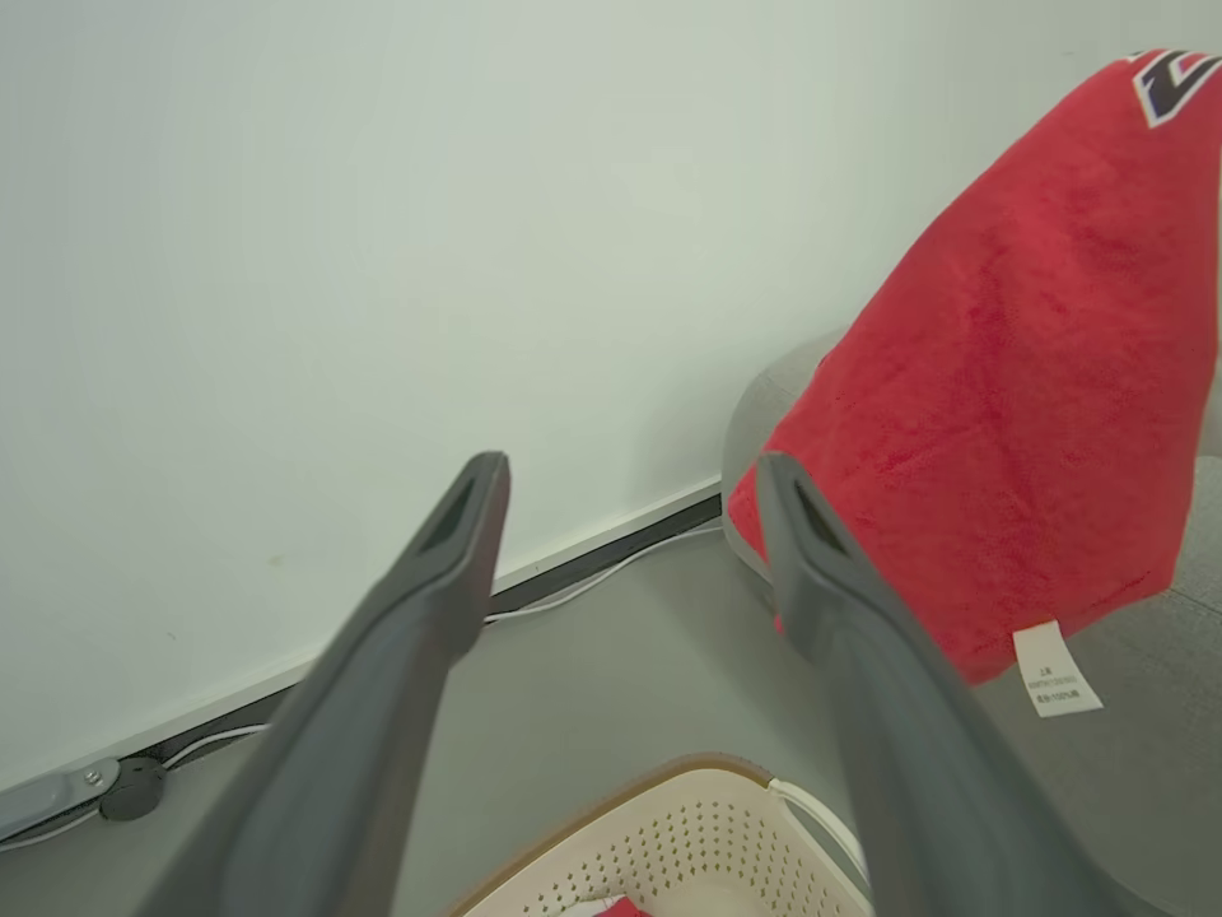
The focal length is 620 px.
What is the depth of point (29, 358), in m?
0.43
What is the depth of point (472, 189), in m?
0.54
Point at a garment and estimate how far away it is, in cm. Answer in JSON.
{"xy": [987, 428], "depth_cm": 18.7}
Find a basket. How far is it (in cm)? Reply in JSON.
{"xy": [698, 845], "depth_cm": 47.7}
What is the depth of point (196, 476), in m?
0.52
